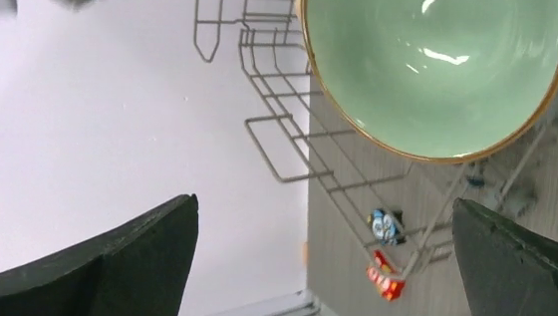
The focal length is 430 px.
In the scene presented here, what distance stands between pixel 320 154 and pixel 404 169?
0.793ft

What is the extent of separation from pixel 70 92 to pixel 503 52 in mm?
682

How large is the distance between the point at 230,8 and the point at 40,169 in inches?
16.06

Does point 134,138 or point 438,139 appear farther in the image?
point 134,138

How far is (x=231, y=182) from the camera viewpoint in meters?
0.851

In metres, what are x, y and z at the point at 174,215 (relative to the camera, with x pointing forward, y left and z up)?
(0.131, 0.030, -0.017)

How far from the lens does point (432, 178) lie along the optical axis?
56.2cm

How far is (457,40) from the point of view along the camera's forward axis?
0.194m

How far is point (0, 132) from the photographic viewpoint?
0.687m

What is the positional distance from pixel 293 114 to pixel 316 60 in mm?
659

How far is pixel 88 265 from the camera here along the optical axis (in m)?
0.088

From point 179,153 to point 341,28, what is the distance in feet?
2.045

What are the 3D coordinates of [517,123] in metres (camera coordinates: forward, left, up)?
(0.161, -0.095, 0.014)

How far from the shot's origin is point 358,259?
0.750 meters

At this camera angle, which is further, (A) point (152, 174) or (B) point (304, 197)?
(B) point (304, 197)

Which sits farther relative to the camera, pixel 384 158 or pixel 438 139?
pixel 384 158

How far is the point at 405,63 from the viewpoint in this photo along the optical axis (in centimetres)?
21.3

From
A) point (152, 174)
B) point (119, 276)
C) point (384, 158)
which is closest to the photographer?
point (119, 276)

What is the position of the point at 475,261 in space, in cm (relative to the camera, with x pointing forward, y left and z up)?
(11.8, -5.6, -3.0)

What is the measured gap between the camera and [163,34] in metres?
0.743

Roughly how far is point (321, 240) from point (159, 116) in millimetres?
386

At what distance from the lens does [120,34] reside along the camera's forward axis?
2.354ft

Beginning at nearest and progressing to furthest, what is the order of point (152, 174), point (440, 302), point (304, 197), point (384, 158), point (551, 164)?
1. point (551, 164)
2. point (440, 302)
3. point (384, 158)
4. point (152, 174)
5. point (304, 197)
